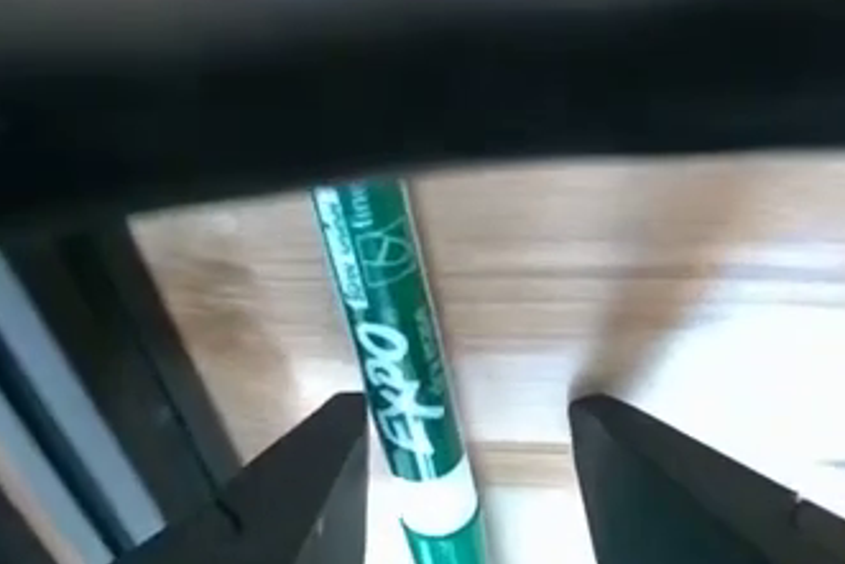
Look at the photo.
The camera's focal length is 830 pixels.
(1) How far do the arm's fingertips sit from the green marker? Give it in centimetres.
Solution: Around 1.4 cm.
